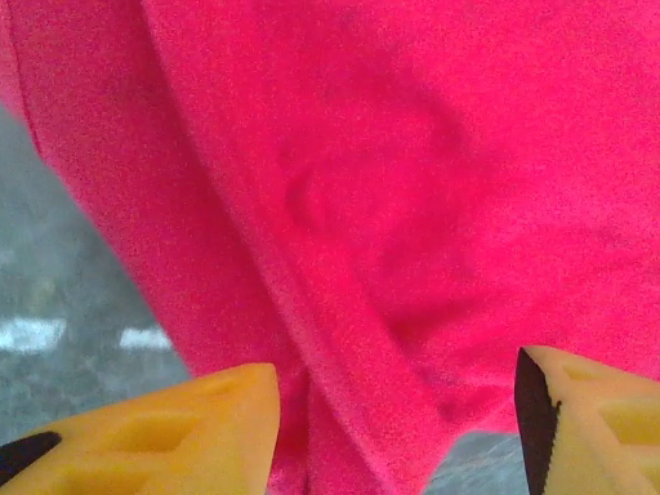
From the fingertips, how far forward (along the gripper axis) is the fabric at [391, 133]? about 3.2 inches
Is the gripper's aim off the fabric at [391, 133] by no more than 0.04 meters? yes
